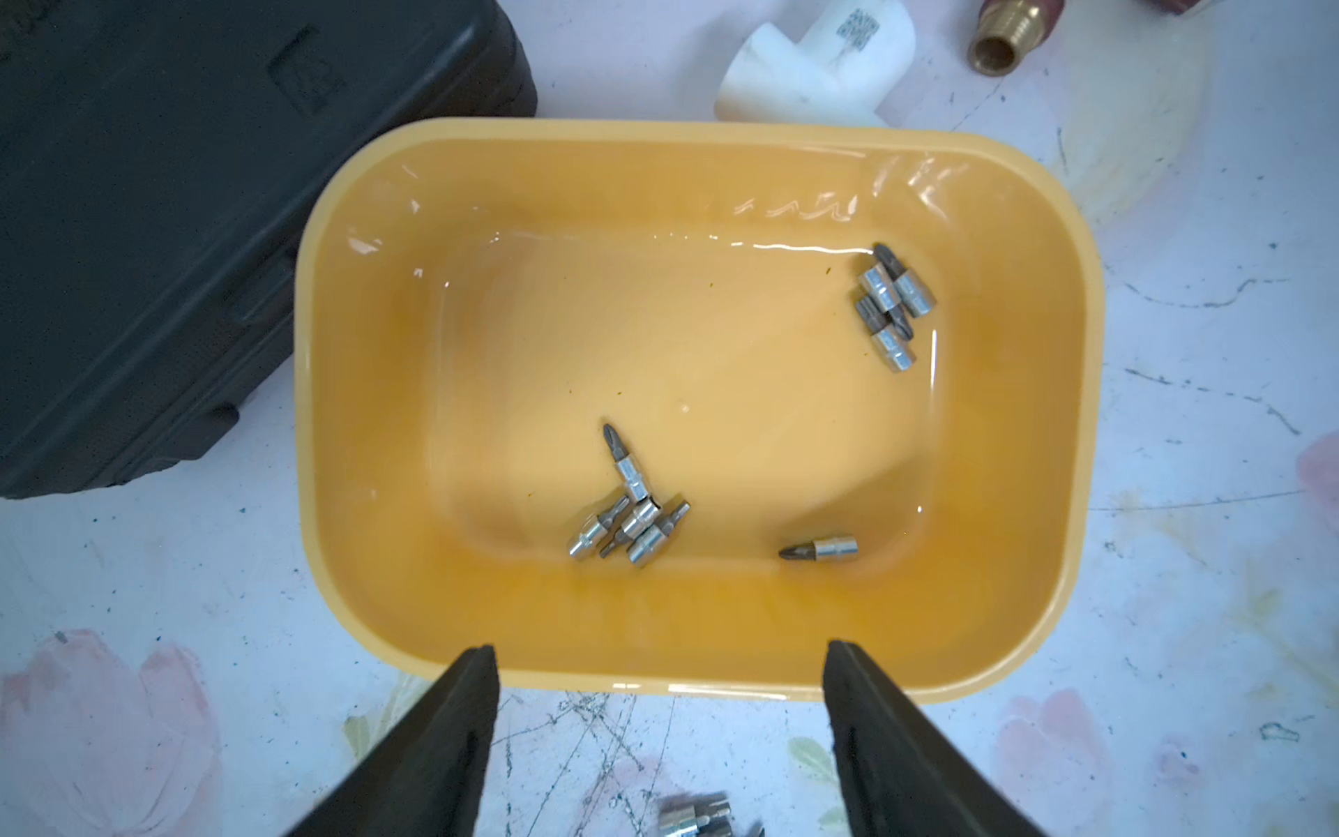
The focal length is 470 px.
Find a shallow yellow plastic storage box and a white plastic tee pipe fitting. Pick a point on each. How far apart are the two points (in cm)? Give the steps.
Shallow yellow plastic storage box: pixel (551, 277), depth ≈ 20.3 cm
White plastic tee pipe fitting: pixel (825, 79), depth ≈ 16.4 cm
Offset in the image plane ≈ 11.8 cm
Depth offset = 20.3 - 16.4 = 3.9 cm
Total distance = √(offset in the image plane² + depth offset²) = √(11.8² + 3.9²) = 12.4 cm
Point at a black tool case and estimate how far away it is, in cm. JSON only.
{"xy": [183, 114], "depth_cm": 14.2}
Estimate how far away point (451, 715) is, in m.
0.08
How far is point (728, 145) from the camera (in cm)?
13.8
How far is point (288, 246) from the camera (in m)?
0.15
